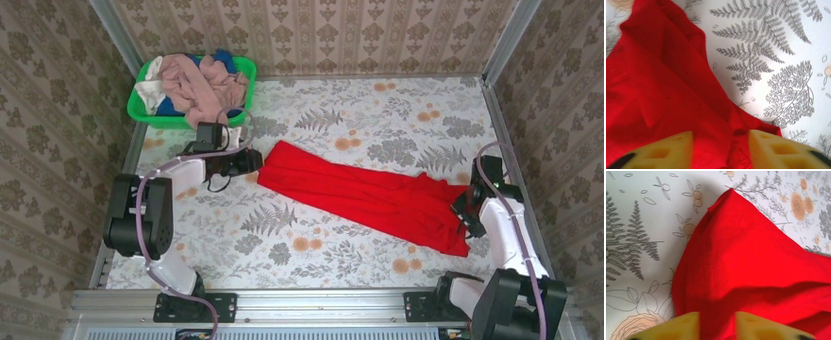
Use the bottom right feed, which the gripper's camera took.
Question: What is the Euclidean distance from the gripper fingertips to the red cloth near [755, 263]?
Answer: 10.3 centimeters

